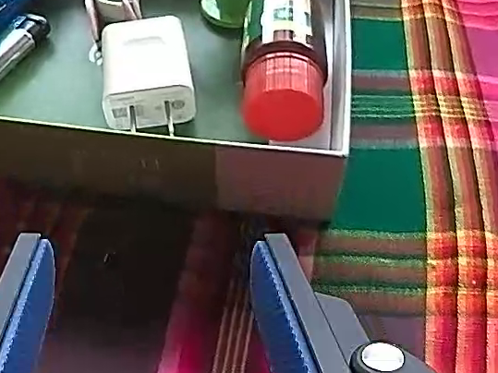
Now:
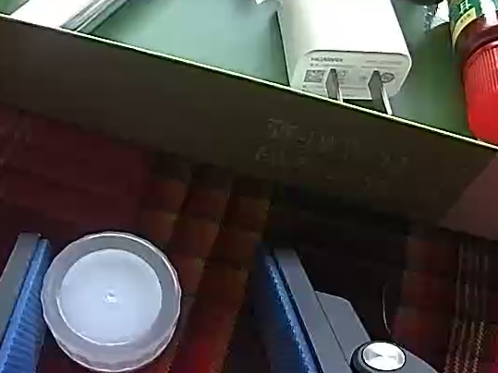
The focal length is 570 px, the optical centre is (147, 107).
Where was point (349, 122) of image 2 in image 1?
[107, 141]
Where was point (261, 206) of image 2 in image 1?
[87, 213]
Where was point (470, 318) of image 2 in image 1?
[249, 278]
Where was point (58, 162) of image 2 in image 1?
out of view
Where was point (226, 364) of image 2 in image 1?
[54, 318]
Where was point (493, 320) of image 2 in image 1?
hidden
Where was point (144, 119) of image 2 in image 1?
out of view
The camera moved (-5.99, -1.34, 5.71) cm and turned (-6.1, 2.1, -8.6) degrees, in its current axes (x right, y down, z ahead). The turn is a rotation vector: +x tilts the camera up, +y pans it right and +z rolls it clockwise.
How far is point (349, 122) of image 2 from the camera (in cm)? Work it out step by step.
Match in image 1: (107, 141)
Lens distortion: too large to triangulate
Depth: about 11.3 cm
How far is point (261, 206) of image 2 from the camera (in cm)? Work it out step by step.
Match in image 1: (87, 213)
Lens distortion: small
With the camera's turn undone = (87, 213) rotated by (6.1, -2.1, 8.6) degrees = (56, 140)
Disparity in x = 56 - 261 = -205 px
Pixels from centre = 56 - 147 = -91 px
Depth = (focal length * move right - pixels from centre * move ahead) / disparity = (570 * (-5.99) - (-91) * 5.71) / (-205) = (-3414.3 - (-519.61)) / (-205) = -2894.69 / (-205) = 14.1 cm
